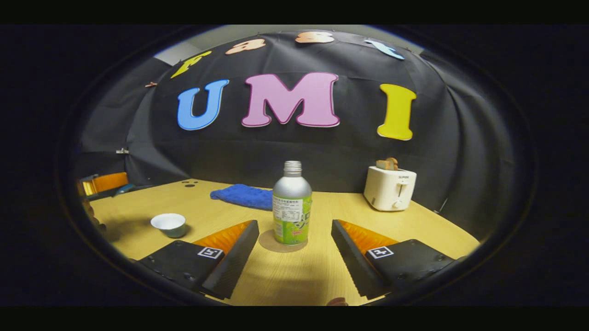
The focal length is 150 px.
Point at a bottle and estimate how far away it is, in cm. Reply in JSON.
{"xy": [291, 192], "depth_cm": 23.4}
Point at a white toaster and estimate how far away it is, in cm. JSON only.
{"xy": [389, 187], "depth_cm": 40.2}
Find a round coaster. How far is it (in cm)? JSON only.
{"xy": [267, 240], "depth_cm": 27.7}
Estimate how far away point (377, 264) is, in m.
0.056
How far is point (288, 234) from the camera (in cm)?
25.5
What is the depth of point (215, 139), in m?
0.597
